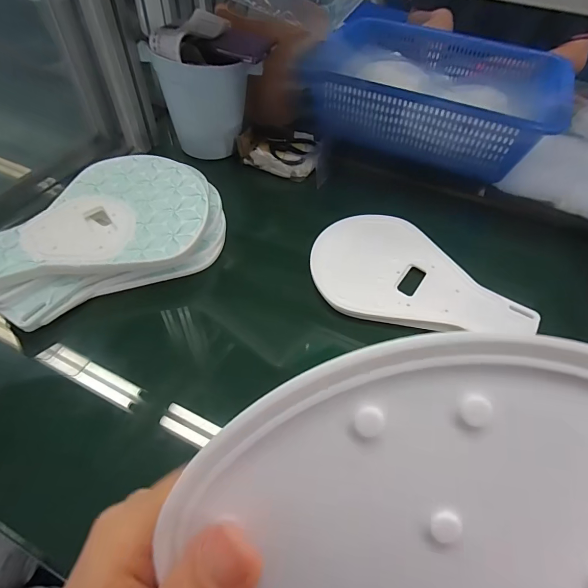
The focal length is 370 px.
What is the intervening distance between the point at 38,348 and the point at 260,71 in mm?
461

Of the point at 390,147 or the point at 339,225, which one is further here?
the point at 390,147

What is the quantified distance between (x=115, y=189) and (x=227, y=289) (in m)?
0.442

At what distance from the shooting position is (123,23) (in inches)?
18.96

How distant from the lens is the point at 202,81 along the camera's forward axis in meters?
0.493

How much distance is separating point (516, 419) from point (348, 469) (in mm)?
44

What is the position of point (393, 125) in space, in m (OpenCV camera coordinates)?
(0.157, -0.266, 0.580)

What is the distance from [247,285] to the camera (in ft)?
2.937

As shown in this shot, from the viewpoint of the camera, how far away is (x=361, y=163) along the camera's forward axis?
63.9 cm

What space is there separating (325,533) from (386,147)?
61.4 centimetres

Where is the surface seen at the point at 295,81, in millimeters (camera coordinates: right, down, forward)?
(2, -352, 609)

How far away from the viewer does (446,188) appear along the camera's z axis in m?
0.619

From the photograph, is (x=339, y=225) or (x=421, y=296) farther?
(x=339, y=225)

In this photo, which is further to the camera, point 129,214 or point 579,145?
point 579,145

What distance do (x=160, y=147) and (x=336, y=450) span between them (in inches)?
25.32

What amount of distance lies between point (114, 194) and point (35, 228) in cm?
9.3

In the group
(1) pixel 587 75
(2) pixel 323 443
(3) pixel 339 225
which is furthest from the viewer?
(1) pixel 587 75

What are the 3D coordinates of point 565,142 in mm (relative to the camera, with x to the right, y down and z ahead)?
(478, -267, 647)

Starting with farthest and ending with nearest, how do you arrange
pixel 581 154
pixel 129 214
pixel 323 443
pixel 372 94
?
1. pixel 581 154
2. pixel 372 94
3. pixel 129 214
4. pixel 323 443

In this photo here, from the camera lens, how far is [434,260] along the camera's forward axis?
0.460 metres

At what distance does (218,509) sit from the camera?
9.7 cm

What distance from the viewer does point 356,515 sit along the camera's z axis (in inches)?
3.76

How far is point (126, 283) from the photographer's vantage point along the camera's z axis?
0.428m
